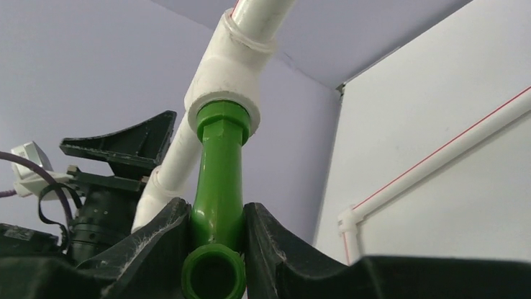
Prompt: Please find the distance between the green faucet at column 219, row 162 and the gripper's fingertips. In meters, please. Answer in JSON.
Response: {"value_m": 0.027}

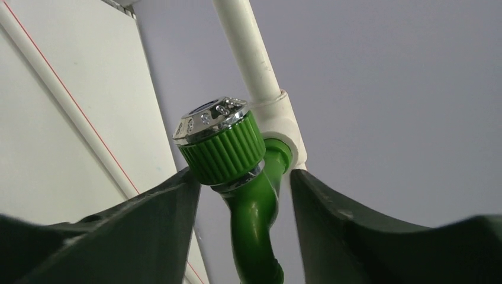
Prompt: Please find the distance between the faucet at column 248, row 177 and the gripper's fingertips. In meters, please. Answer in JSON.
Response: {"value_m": 0.033}

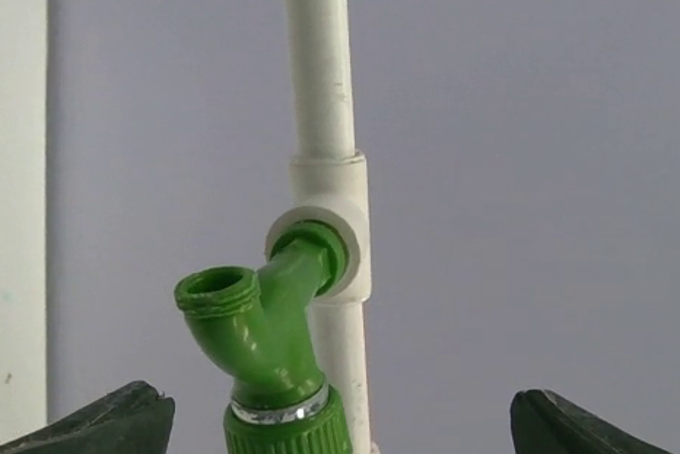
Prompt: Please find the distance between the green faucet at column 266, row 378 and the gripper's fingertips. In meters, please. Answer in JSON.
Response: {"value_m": 0.028}

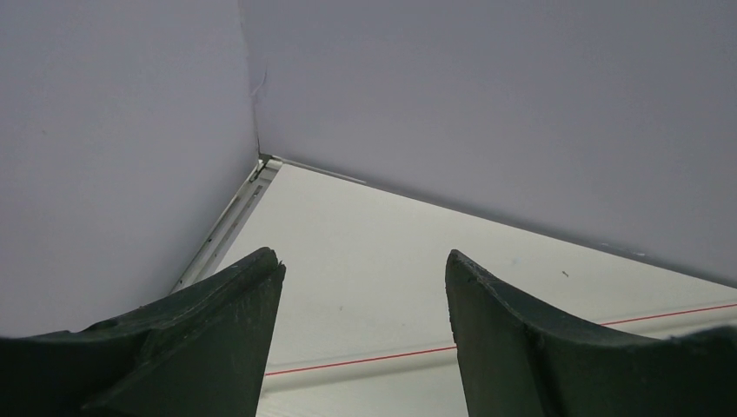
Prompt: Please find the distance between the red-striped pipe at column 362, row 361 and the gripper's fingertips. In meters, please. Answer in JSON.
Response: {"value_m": 0.380}

